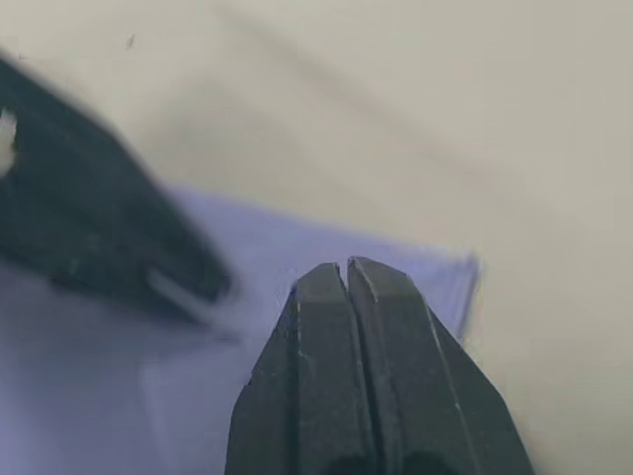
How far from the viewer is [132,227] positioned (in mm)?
106

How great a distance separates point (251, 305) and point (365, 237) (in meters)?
0.028

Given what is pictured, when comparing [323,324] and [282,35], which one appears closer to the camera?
[323,324]

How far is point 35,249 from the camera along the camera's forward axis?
108 millimetres

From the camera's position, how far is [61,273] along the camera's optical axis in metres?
0.111

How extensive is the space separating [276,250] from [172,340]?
29 mm

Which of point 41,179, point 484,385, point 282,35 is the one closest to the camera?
point 484,385

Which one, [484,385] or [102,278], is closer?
[484,385]

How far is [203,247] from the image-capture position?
0.369 ft

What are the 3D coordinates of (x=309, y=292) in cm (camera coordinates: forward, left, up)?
(8.0, 0.1, -0.8)

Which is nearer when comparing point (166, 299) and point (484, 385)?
point (484, 385)

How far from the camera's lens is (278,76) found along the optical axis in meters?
0.158

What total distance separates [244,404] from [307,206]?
68 mm

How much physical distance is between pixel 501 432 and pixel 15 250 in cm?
9.5

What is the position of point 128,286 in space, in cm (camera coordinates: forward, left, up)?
(11.0, 3.7, -1.0)

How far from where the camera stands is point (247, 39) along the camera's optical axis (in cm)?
16.9

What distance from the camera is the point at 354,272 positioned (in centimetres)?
8.8

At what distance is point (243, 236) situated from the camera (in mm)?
128

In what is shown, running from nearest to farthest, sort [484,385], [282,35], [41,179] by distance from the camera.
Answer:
1. [484,385]
2. [41,179]
3. [282,35]

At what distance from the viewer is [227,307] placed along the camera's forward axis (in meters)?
0.117

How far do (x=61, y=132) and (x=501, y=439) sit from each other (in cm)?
9.0

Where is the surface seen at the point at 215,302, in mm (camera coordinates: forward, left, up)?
(116, 21, -13)
